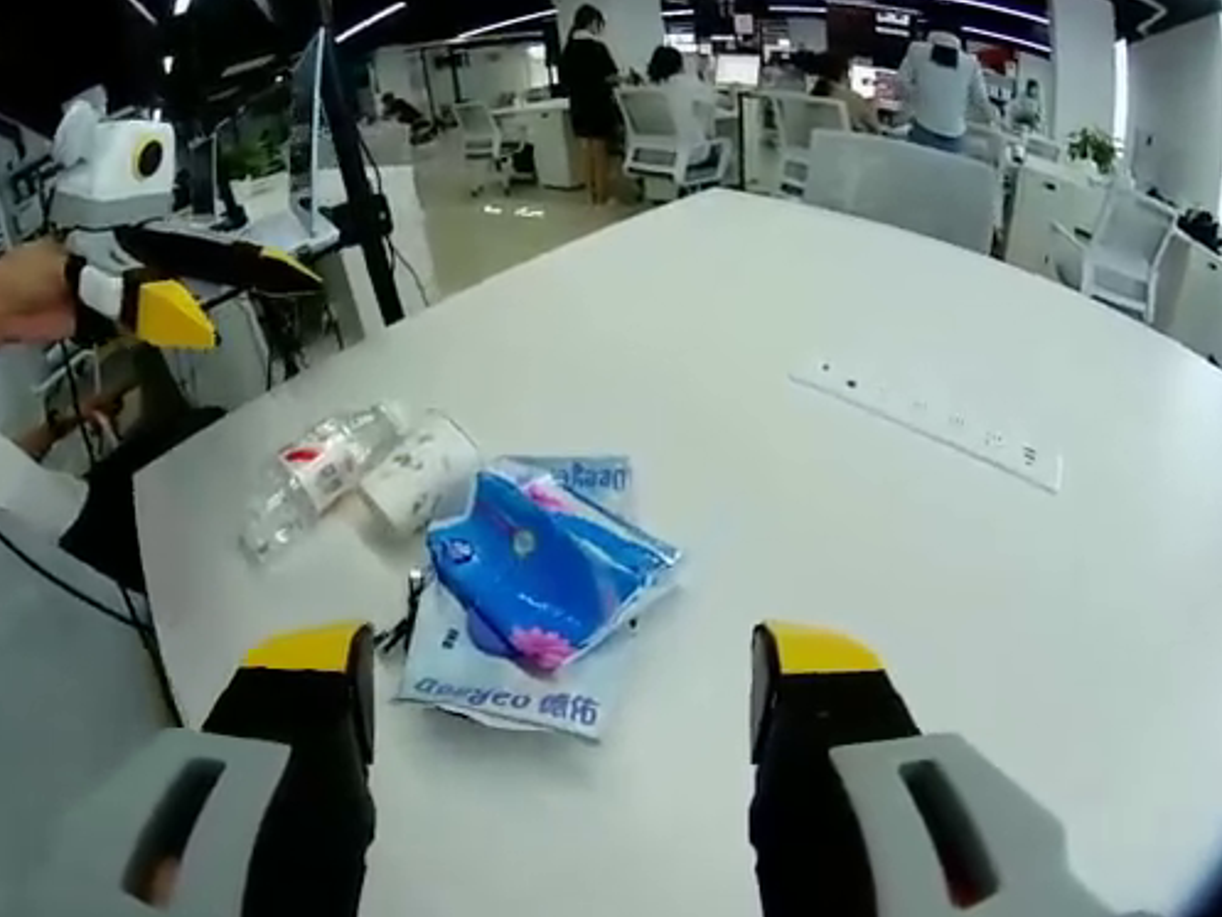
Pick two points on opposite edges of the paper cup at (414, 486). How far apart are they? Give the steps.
Physical size: about 8.3 cm
Endpoints: (382, 520), (465, 433)
Size in pixels = sqrt((465 - 382)^2 + (520 - 433)^2) = 120 px
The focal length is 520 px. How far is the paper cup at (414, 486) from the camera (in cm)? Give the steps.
Depth = focal length * physical size / size in pixels = 520 * 8.3 / 120 = 36.0 cm
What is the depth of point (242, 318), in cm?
155.8
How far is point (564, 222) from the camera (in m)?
3.507
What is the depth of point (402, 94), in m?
4.873
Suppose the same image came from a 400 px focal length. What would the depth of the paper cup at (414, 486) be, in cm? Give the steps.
Depth = focal length * physical size / size in pixels = 400 * 8.3 / 120 = 27.7 cm
